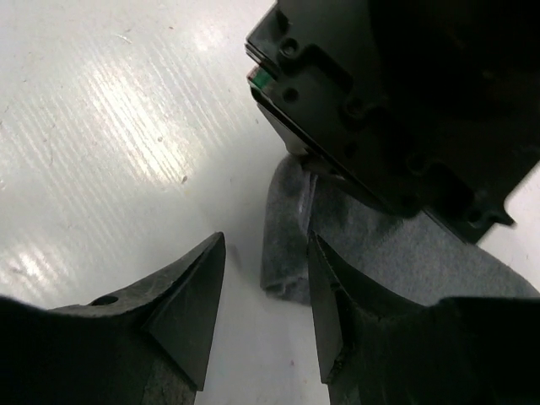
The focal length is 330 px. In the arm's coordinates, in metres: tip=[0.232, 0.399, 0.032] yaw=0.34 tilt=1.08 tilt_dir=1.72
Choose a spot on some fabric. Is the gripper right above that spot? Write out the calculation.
Fabric: pixel (411, 256)
Spot straight below the gripper: (251, 244)
Error right in the picture ≈ 0.100 m
Error up in the picture ≈ -0.007 m
Picture right, in the arm's axes = (cos(yaw), sin(yaw)) = (cos(0.34), sin(0.34)) = (0.943, 0.333)
Picture up, in the arm's axes = (-sin(yaw), cos(yaw)) = (-0.333, 0.943)
Move = error right × picture right + error up × picture up = 0.100 × (0.943, 0.333) + (-0.007) × (-0.333, 0.943) = (0.097, 0.027) m
Target = tip + move = (0.232, 0.399) + (0.097, 0.027) = (0.329, 0.426) m
Length of the move = √(0.097² + 0.027²) = 0.101 m
Lined up (within 0.02 m)? 0.101 ≥ 0.02, so no
